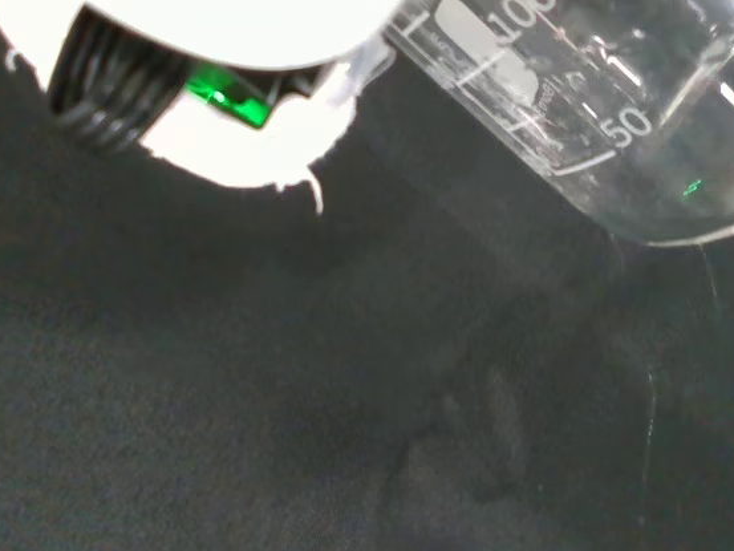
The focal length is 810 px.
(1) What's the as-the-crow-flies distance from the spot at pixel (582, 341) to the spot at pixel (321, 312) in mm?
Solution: 93
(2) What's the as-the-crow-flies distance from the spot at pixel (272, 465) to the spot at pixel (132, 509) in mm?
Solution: 44
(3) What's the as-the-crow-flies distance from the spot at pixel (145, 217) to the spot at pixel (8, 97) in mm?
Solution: 50
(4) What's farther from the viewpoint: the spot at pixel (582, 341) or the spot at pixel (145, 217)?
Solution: spot at pixel (582, 341)
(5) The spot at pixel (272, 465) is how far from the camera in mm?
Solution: 260
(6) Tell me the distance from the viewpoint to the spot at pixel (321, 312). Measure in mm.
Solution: 261
